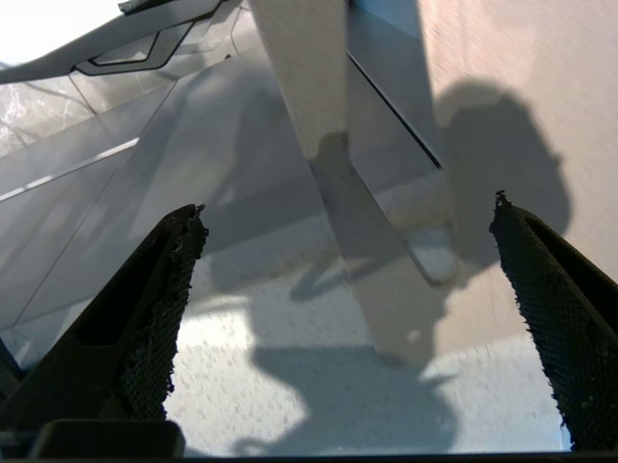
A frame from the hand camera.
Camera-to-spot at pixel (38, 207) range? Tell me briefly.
Close to 0.480 m.
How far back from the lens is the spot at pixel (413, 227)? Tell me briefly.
I'd say 0.175 m.
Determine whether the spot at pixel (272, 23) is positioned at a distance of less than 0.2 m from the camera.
yes
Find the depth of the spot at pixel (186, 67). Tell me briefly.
0.841 m, roughly.
